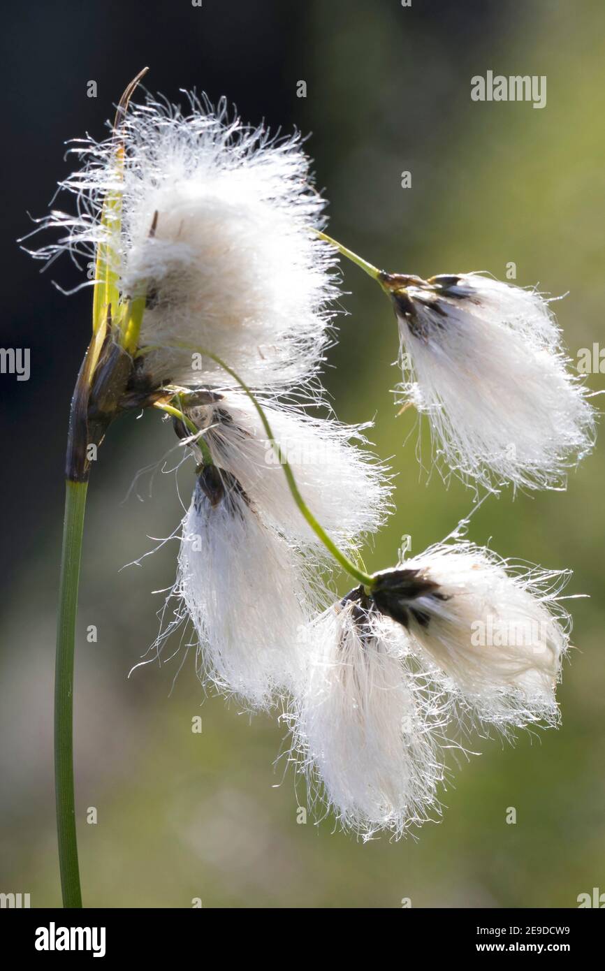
What is the direct line distance between the dark brown scale at (404, 595) and the white fluffy seed head at (211, 242) (centimeters)? -> 3.8 centimeters.
The green stem at (66, 692): less than 6 centimeters from camera? -> No.
how far away is the cottongrass plant at (308, 474) from the green stem at (66, 692)
I need it in centimeters. -> 3.2 centimeters.
